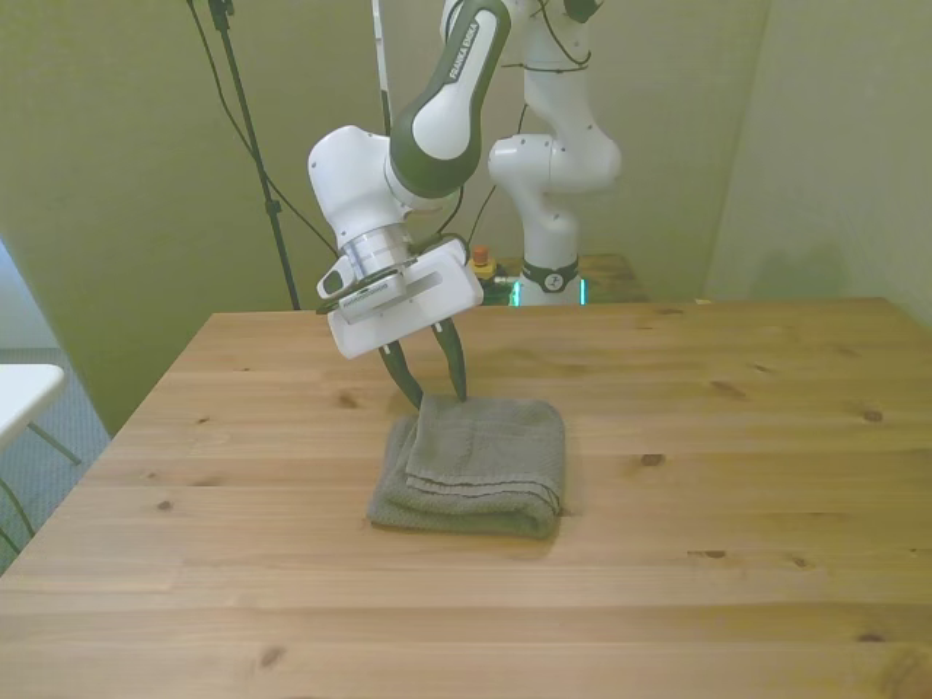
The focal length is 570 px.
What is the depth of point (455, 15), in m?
0.658
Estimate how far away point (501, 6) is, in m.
0.656
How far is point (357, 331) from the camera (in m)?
0.713
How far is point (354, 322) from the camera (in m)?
0.712
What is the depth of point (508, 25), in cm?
66.2
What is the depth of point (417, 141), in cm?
58.8
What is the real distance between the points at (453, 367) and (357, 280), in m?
0.153
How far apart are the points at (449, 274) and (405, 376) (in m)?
0.146
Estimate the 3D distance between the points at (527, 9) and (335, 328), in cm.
47.6
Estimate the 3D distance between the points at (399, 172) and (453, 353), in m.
0.213
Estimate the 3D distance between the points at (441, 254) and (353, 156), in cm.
15.1
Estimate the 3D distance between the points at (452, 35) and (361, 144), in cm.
15.5
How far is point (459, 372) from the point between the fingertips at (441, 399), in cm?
4.9
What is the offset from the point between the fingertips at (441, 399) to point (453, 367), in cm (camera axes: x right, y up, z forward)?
1.5, 4.1, -2.8
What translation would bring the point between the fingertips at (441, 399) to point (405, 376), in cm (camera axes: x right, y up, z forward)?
-4.6, 2.9, 0.3
